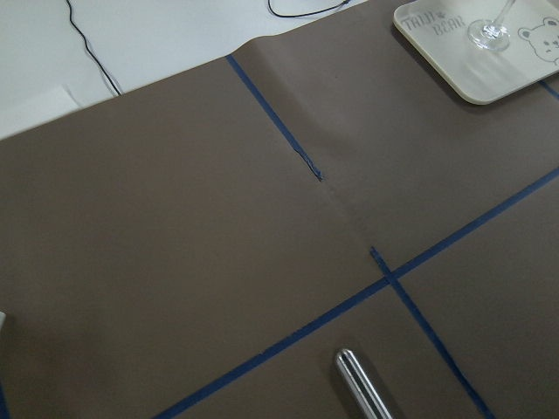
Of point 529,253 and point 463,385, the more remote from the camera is point 529,253.
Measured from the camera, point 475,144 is 56 centimeters away.
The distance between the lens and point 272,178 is 51 centimeters.
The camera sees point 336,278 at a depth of 46 centimeters.
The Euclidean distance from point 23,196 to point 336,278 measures 38 centimeters.
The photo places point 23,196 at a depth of 48 centimeters.
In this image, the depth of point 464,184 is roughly 53 centimeters.
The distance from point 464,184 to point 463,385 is 25 centimeters.
